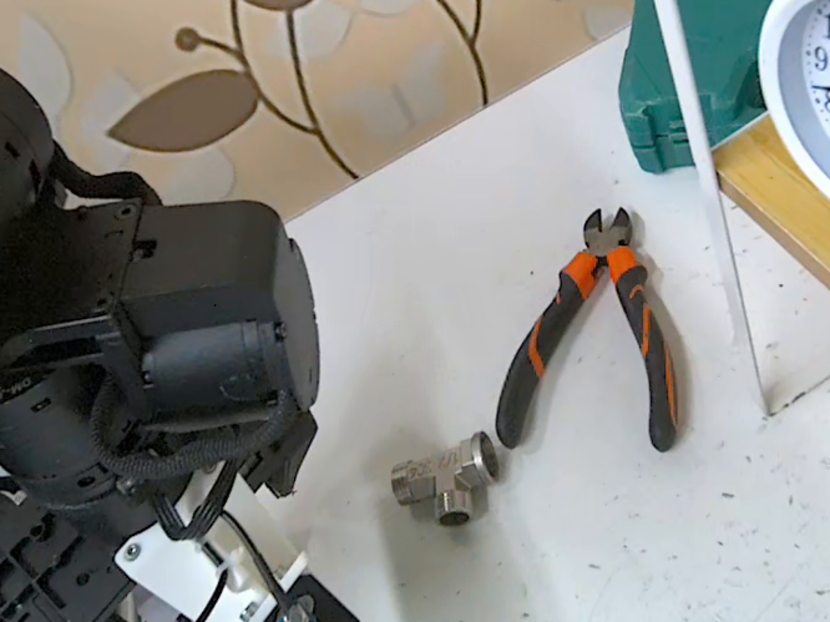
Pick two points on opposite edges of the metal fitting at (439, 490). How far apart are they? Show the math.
True size ~ 5.2 cm
Edges: (408, 504), (497, 466)
Apparent size = sqrt((497 - 408)**2 + (504 - 466)**2) = 97 px
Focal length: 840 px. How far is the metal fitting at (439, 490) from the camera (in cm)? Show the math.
Distance from the camera = focal length * true size / apparent size = 840 * 5.2 / 97 = 45.0 cm
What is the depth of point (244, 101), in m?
0.65
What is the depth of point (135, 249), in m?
0.23
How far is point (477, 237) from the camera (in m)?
0.55
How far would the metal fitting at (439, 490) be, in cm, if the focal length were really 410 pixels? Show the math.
Distance from the camera = focal length * true size / apparent size = 410 * 5.2 / 97 = 22.0 cm
